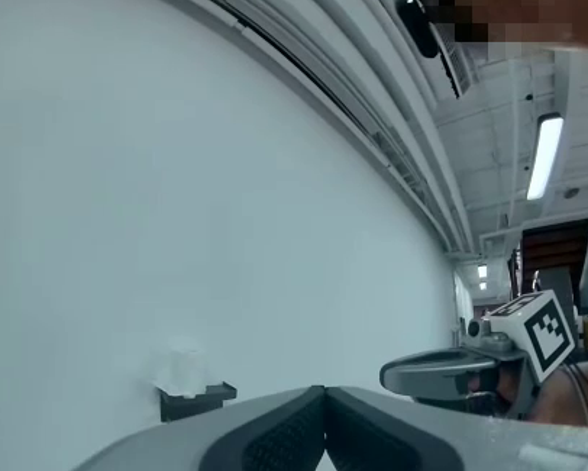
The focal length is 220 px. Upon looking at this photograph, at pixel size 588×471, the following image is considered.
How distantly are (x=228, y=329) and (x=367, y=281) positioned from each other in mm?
854

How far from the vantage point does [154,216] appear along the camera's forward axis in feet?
1.79

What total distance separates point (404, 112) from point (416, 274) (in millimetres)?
1374

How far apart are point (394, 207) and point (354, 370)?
4.597 ft

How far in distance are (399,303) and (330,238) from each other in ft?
2.80

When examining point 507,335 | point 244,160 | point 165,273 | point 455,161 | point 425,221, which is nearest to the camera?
point 507,335

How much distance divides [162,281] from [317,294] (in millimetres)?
586

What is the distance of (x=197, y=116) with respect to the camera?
721 millimetres

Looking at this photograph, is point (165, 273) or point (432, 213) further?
point (432, 213)

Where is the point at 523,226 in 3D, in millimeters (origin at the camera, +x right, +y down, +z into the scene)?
(3253, -312, 2205)

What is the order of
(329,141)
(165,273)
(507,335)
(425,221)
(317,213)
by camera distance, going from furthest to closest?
(425,221), (329,141), (317,213), (165,273), (507,335)

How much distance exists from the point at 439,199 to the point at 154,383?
244.2 centimetres

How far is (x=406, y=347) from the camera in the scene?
4.528 feet

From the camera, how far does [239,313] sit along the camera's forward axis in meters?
0.63

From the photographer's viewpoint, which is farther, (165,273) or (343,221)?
(343,221)

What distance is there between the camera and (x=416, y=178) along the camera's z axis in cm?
189.2

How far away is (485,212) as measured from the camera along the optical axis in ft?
8.04

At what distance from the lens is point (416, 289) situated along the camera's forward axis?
1759mm

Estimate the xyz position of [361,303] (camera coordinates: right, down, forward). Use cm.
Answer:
(35.9, 35.9, 108.7)

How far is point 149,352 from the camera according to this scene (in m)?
0.43

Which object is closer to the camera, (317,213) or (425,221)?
(317,213)

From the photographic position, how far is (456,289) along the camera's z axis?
10.391 feet

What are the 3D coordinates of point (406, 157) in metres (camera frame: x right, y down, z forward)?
(0.907, -0.685, 1.683)
